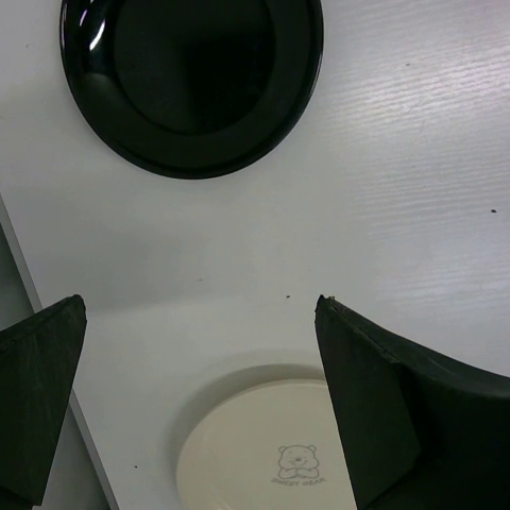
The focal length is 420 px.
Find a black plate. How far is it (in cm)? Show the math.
Position in the image: (190, 85)
Endpoints: (71, 89), (311, 89)
Size in the image = 311 − 71 = 240 px
Real size ≈ 14.2 cm
Distance = focal length × real size ÷ size in the image = 420 × 14.2 ÷ 240 = 24.9 cm
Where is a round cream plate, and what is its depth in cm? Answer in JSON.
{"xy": [264, 452], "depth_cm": 34.4}
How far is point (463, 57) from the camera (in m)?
0.240
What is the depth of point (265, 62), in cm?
24.0
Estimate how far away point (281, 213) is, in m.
0.280
